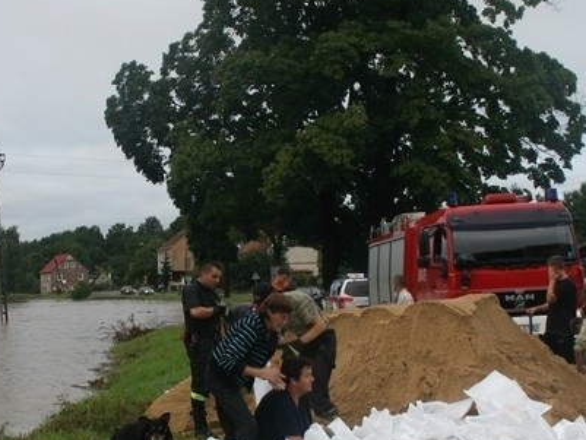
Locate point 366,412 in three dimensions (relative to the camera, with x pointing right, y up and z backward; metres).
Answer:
(0.69, -1.83, -9.85)

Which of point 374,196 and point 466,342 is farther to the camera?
point 374,196

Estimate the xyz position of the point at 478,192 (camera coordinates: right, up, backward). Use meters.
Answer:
(4.28, 0.63, -24.70)

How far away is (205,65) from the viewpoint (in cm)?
3216

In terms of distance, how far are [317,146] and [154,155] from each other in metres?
12.7

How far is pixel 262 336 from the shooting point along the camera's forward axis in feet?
24.5

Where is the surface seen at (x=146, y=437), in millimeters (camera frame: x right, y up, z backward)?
(-1029, -1540, -7196)

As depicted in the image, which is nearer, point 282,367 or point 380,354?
point 282,367

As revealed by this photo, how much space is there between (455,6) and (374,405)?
1902 cm

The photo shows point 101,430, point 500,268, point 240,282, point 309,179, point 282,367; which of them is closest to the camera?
point 282,367

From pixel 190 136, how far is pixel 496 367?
18856 millimetres

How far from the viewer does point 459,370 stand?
9773 mm

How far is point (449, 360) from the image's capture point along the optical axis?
10.1 meters

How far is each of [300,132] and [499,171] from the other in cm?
506

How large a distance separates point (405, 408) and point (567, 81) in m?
20.2

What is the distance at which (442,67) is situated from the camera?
83.2 feet

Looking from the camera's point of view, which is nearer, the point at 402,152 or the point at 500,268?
the point at 500,268

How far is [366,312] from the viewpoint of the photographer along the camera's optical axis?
38.5ft

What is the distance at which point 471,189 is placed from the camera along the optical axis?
2445cm

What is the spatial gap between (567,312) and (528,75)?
15461mm

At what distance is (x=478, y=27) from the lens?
25563mm

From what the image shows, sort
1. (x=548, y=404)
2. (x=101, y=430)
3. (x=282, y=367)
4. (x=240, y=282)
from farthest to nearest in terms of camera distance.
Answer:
(x=240, y=282), (x=101, y=430), (x=548, y=404), (x=282, y=367)

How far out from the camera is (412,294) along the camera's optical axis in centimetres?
1780
